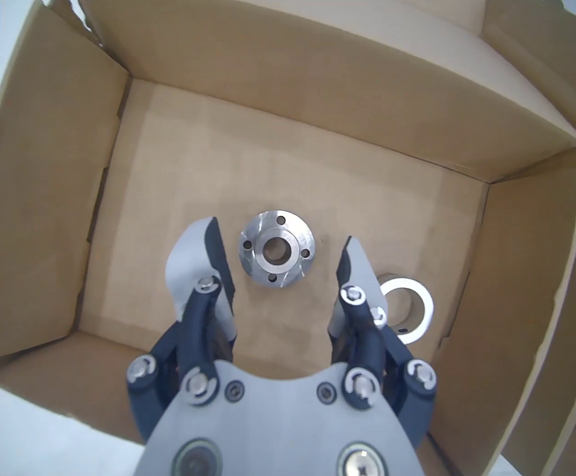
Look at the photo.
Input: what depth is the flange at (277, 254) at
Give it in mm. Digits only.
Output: 162
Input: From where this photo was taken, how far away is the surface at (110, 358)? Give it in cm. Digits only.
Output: 14.5
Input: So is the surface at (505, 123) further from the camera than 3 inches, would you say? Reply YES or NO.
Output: YES
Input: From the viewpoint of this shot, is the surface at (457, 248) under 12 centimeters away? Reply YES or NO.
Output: NO
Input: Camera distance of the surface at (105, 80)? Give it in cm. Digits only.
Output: 13.3
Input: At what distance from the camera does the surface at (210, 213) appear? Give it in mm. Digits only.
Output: 161
